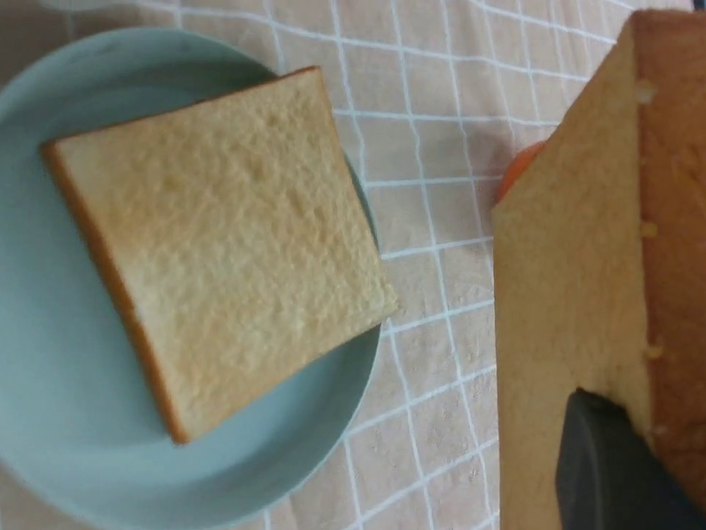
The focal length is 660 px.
Need depth of point <211, 138> from the camera.
(a) 75.6 centimeters
(b) 25.8 centimeters
(c) 129.6 centimeters
(d) 44.1 centimeters
b
Not the pixel distance, the real one: how far is point <172, 309> from point <392, 51>?
(a) 10.3 centimeters
(b) 15.8 centimeters
(c) 24.2 centimeters
c
Say whether point <312, 440> is located less than 12 centimeters from the camera that shot this.
(a) No
(b) Yes
a
Is point <392, 51> at a shallower depth than point <172, 309>?
(a) No
(b) Yes
a
Distance of point <443, 68> from the lens?
(a) 44.8 centimeters
(b) 22.1 centimeters
a
